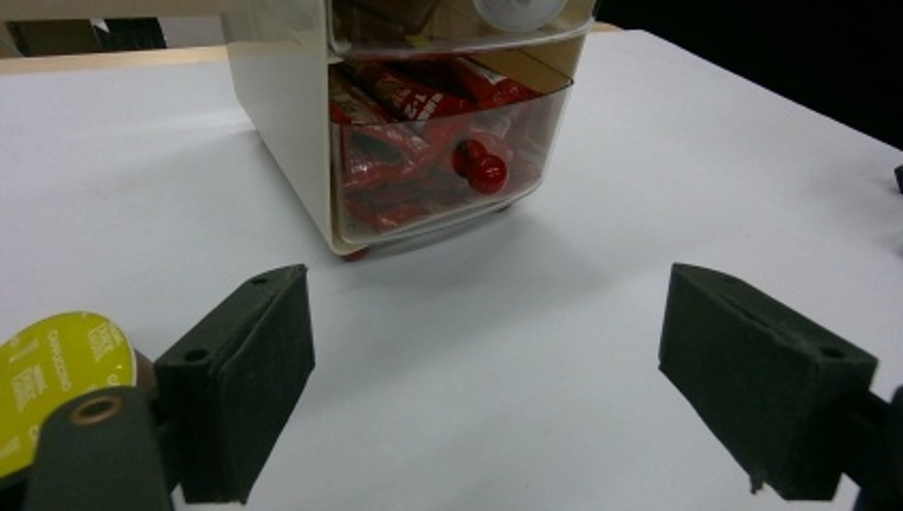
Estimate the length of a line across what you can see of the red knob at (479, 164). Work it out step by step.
Physical size: about 1.4 cm
Edges: (466, 178), (490, 154)
Size in pixels = sqrt((490 - 466)^2 + (178 - 154)^2) = 34 px
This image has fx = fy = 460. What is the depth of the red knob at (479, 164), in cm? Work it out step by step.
Distance = focal length * physical size / size in pixels = 460 * 1.4 / 34 = 18.9 cm
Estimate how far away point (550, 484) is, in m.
0.16
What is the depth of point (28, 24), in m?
1.66
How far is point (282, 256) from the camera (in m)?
0.23
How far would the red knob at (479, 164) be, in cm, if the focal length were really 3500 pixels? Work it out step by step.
Distance = focal length * physical size / size in pixels = 3500 * 1.4 / 34 = 144.1 cm
